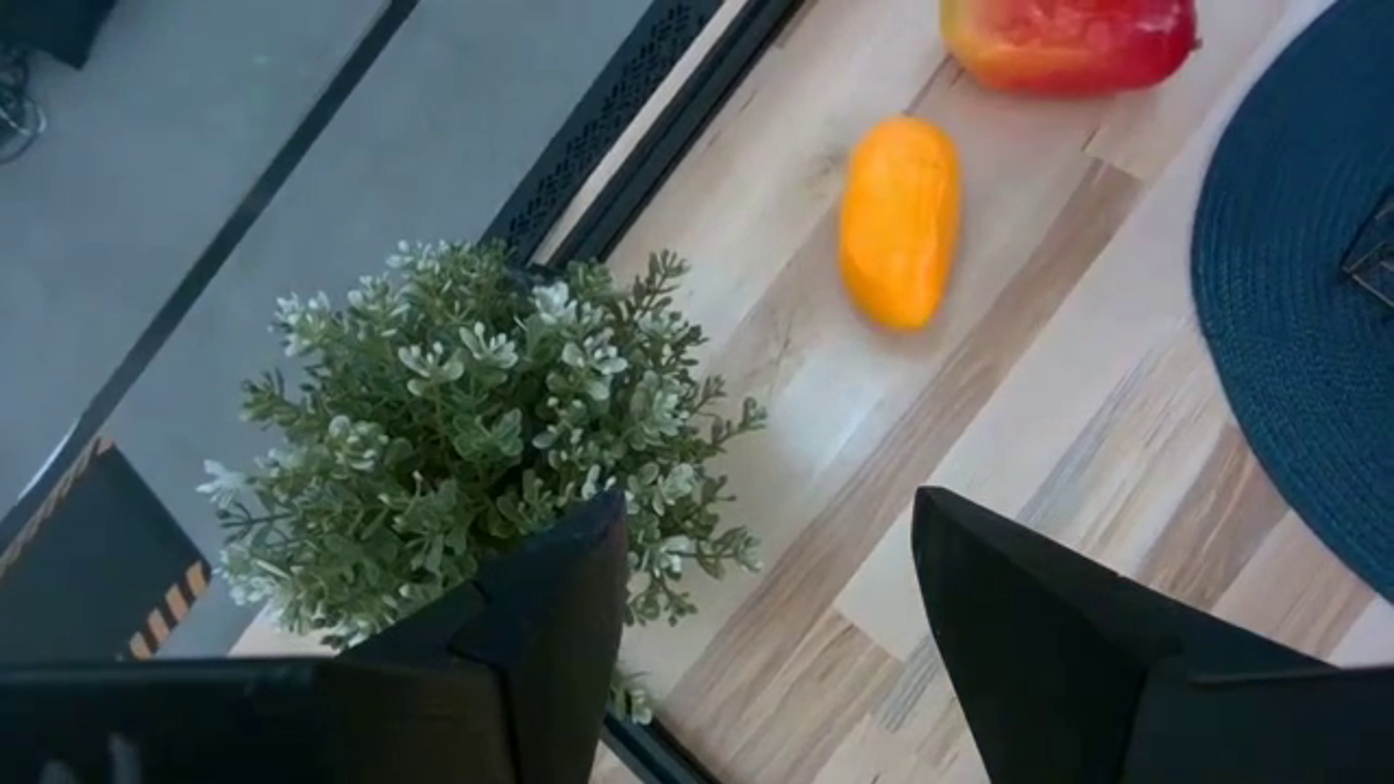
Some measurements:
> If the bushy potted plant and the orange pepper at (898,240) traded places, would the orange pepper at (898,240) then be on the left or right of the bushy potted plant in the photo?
left
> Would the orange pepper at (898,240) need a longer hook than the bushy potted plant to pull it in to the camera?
yes
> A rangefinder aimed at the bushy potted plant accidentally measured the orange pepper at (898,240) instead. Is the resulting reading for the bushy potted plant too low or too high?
too high
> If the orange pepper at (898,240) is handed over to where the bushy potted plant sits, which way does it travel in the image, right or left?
left
